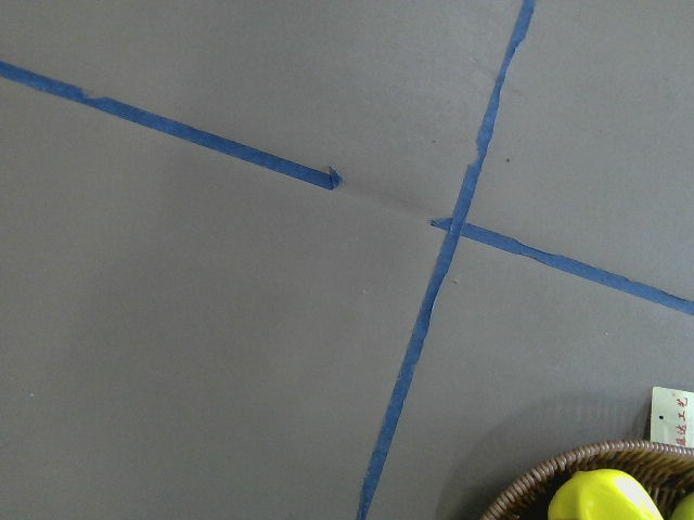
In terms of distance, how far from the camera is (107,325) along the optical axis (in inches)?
13.15

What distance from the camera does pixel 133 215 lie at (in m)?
0.34

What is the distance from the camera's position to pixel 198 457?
337 millimetres

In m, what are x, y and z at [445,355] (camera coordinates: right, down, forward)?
(0.068, 0.068, 0.351)

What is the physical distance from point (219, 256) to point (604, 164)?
0.926 ft

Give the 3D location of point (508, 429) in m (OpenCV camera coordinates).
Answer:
(0.112, 0.121, 0.352)

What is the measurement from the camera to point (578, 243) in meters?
0.36

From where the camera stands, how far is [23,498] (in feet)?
1.07

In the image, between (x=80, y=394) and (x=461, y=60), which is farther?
(x=461, y=60)

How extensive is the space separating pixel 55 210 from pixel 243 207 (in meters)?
0.12

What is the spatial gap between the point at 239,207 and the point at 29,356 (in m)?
0.17

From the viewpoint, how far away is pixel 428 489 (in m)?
0.35

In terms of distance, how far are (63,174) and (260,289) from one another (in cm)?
15.2

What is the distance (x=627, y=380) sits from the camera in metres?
0.36

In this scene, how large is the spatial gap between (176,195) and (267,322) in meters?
0.11

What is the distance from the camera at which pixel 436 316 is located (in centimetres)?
35.1

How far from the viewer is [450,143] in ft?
1.17

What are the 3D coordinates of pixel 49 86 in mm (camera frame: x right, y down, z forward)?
(-200, -116, 335)

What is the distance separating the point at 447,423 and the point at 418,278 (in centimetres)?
10.2

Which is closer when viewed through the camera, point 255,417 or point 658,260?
point 255,417

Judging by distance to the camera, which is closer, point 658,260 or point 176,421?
point 176,421
